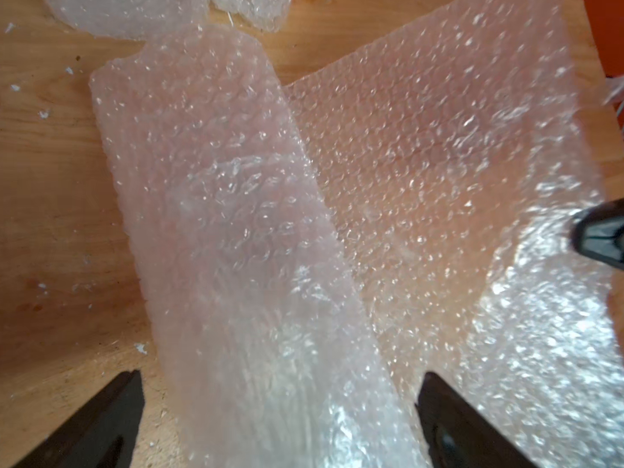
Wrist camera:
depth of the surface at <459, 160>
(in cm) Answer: Around 16.1 centimetres
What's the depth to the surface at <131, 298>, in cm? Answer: Around 15.0 centimetres
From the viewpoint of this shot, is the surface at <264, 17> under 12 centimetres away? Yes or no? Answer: No
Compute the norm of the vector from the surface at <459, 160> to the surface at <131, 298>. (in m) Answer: Around 0.191 metres
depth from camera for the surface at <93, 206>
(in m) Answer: Around 0.145 metres
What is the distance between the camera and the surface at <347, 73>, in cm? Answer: Around 22.0 centimetres
